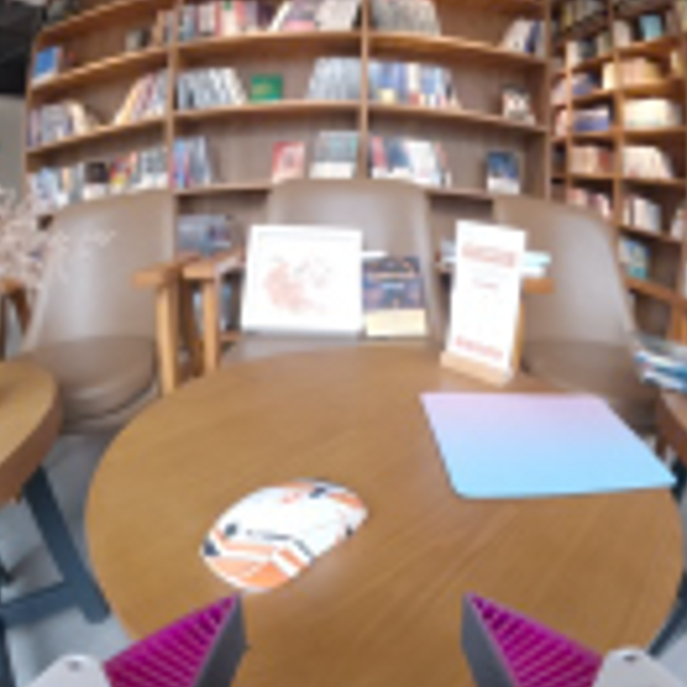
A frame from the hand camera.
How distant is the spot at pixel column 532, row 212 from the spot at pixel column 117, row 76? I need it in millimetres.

2074 mm

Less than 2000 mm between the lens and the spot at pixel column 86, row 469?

yes

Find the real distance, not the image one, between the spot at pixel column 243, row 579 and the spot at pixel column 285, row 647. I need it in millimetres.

57 mm

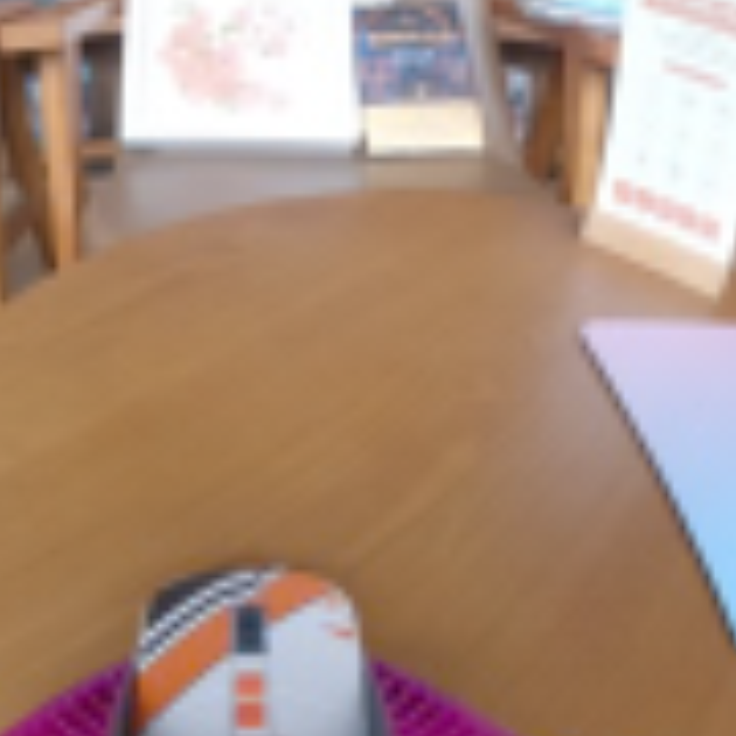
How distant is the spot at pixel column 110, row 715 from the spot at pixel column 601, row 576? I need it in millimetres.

182 mm

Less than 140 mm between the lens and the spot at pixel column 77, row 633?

no

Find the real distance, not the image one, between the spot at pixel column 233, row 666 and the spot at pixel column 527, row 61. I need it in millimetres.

1900 mm

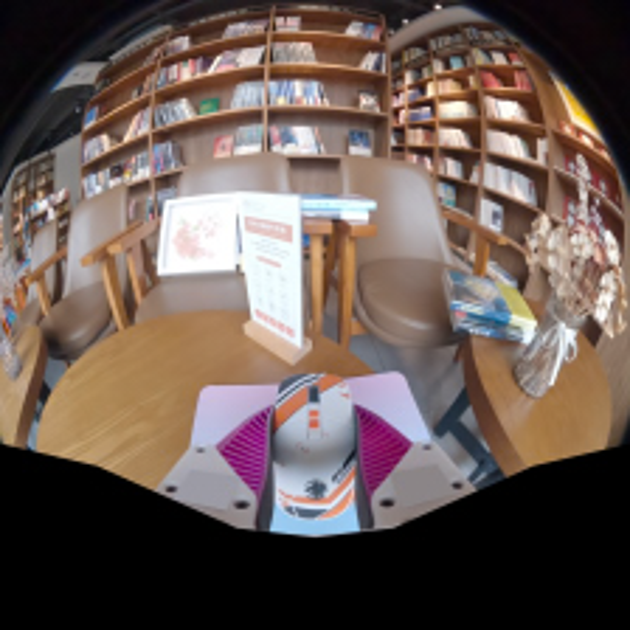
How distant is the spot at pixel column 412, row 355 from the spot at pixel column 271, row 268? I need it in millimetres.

957 mm

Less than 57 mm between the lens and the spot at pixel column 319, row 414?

no

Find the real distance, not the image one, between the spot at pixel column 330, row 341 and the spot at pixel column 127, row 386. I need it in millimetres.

316 mm

